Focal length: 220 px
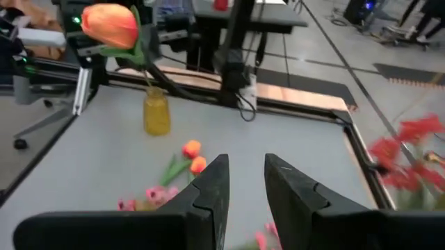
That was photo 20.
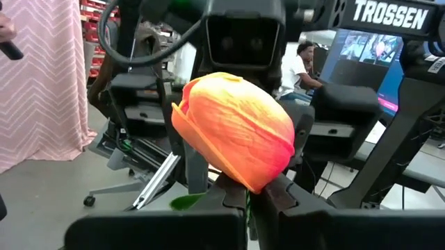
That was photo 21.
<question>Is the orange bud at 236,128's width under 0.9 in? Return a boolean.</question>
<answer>False</answer>
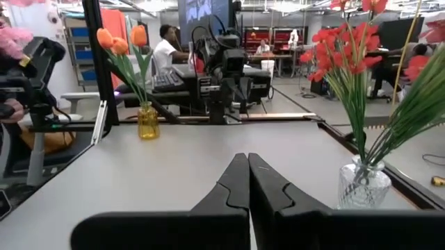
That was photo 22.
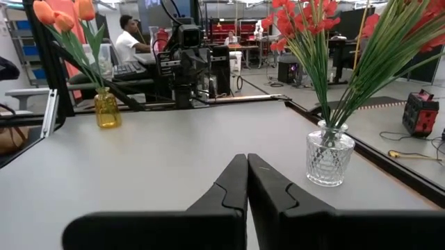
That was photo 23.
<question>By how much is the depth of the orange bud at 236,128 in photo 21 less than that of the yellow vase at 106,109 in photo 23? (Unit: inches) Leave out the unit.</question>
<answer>22.4</answer>
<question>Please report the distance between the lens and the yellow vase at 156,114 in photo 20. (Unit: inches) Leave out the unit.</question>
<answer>20.4</answer>
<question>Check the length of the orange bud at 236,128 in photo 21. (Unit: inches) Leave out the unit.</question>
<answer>1.9</answer>
